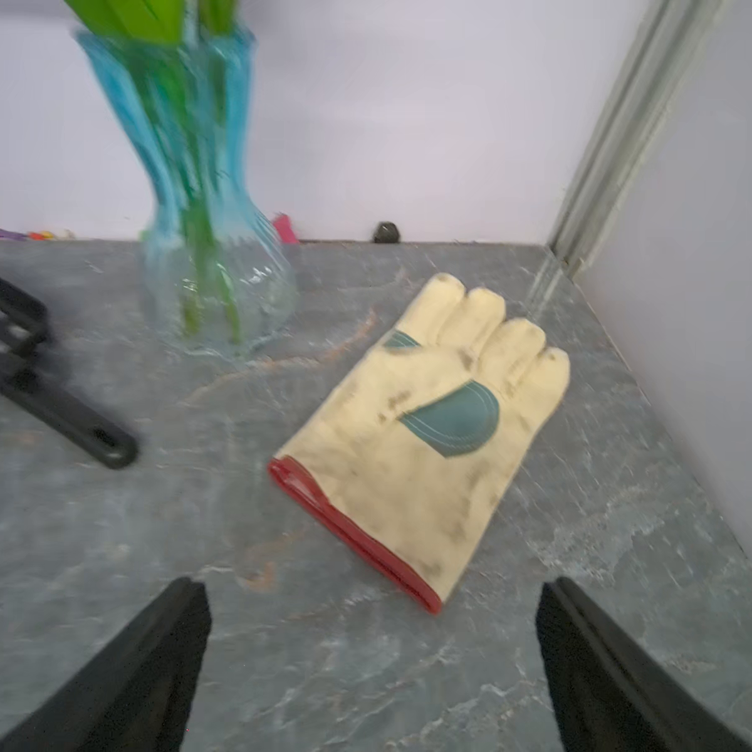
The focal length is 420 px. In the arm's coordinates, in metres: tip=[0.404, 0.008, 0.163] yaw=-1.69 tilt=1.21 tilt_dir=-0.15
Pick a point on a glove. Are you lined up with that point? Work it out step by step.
Glove: pixel (420, 422)
Spot straight below the gripper: (340, 699)
Offset right in the picture ~ 0.047 m
Offset up in the picture ~ 0.141 m
Picture right, in the arm's axes = (cos(yaw), sin(yaw)) = (cos(-1.69), sin(-1.69)) = (-0.119, -0.993)
Picture up, in the arm's axes = (-sin(yaw), cos(yaw)) = (0.993, -0.119)
Move = offset right * picture right + offset up * picture up = 0.047 * (-0.119, -0.993) + 0.141 * (0.993, -0.119) = (0.134, -0.063) m
Goal = tip + move = (0.404, 0.008) + (0.134, -0.063) = (0.538, -0.055) m
Distance to move = sqrt(0.134**2 + (-0.063)**2) = 0.148 m
Lined up (within 0.02 m)? 0.148 >= 0.02, so no
